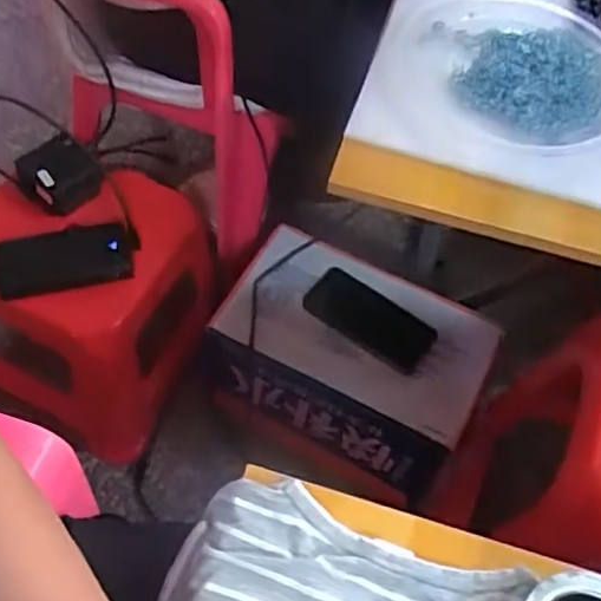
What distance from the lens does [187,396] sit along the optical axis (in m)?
0.996

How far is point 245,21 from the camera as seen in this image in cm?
103.7

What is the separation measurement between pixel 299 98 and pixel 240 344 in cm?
40.5

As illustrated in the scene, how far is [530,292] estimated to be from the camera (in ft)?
3.628

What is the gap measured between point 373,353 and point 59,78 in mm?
903

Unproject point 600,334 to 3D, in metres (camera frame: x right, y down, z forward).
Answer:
(0.288, 0.034, 0.729)

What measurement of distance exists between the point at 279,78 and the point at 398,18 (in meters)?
0.363

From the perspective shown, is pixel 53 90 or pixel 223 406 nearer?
pixel 223 406

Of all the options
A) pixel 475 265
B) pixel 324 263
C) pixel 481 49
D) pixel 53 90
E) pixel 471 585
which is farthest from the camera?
pixel 53 90

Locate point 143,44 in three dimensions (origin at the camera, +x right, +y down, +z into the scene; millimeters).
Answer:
(-188, -305, 886)

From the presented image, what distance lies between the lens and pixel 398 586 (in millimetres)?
432

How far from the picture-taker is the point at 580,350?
761mm

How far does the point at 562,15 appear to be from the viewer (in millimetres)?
786

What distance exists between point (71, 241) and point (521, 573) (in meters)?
0.602

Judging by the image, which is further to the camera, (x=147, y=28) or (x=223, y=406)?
(x=223, y=406)

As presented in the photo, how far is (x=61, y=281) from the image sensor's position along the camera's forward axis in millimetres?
820

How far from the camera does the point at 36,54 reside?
1423 millimetres

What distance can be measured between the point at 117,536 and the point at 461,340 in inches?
21.87

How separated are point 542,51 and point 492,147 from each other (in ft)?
0.340

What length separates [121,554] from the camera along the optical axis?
0.490m

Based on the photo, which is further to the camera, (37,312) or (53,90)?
(53,90)

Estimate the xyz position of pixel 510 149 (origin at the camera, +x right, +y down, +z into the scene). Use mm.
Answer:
(191, -137, 693)

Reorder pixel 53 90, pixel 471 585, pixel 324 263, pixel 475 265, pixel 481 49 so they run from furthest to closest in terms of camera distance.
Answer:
pixel 53 90
pixel 475 265
pixel 324 263
pixel 481 49
pixel 471 585
